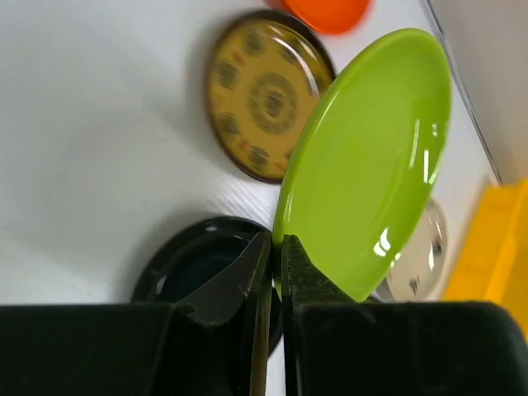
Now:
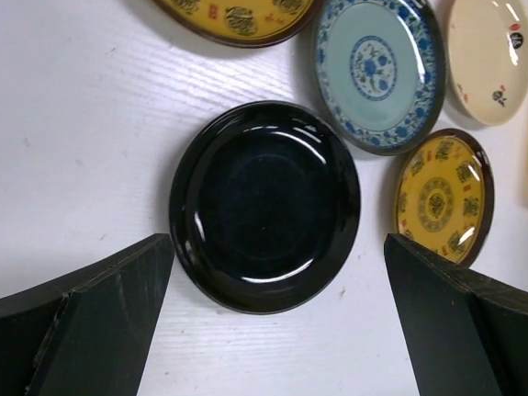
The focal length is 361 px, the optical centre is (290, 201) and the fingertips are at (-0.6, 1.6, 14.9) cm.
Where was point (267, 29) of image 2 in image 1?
[273, 172]
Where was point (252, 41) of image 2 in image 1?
[260, 176]
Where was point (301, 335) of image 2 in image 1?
out of view
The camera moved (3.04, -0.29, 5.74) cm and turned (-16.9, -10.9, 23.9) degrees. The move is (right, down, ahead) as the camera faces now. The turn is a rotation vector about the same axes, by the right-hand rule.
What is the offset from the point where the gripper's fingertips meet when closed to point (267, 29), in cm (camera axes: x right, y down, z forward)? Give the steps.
In image 1: (273, 172)
Lens distortion: small
Without the rotation = (273, 172) rotated by (16.9, 10.9, -23.9) degrees = (307, 57)
Disparity in x = 307 − 267 = 40 px
Pixels from centre = 307 − 290 = 17 px
Depth = (focal length × move right − pixels from centre × move ahead) ÷ disparity = (361 × 3.04 − 17 × 5.74) ÷ 40 = (1097.44 − 97.58) ÷ 40 = 999.86 ÷ 40 = 25.0 cm
Right of the camera = (x − centre x) × depth ÷ focal length = (267 − 290) × 25.0 ÷ 361 = -1.6 cm
Down from the camera = (y − centre y) × depth ÷ focal length = (29 − 201) × 25.0 ÷ 361 = -11.9 cm
From the fingertips = (right, down, depth) − fingertips = (-1.6, -11.9, 25.0) − (-0.6, 1.6, 14.9) = (-1.0, -13.5, 10.1) cm
Would closing now pinch that exact spot? no
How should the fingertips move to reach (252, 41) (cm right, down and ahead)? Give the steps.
In image 1: (260, 176)
Lens distortion: small
Without the rotation = (260, 176) rotated by (16.9, 10.9, -23.9) degrees = (297, 67)
Disparity in x = 297 − 252 = 45 px
Pixels from centre = 297 − 290 = 7 px
Depth = (focal length × move right − pixels from centre × move ahead) ÷ disparity = (361 × 3.04 − 7 × 5.74) ÷ 45 = (1097.44 − 40.18) ÷ 45 = 1057.26 ÷ 45 = 23.5 cm
Right of the camera = (x − centre x) × depth ÷ focal length = (252 − 290) × 23.5 ÷ 361 = -2.5 cm
Down from the camera = (y − centre y) × depth ÷ focal length = (41 − 201) × 23.5 ÷ 361 = -10.4 cm
From the fingertips = (right, down, depth) − fingertips = (-2.5, -10.4, 23.5) − (-0.6, 1.6, 14.9) = (-1.9, -12.0, 8.6) cm
Would closing now pinch that exact spot? no
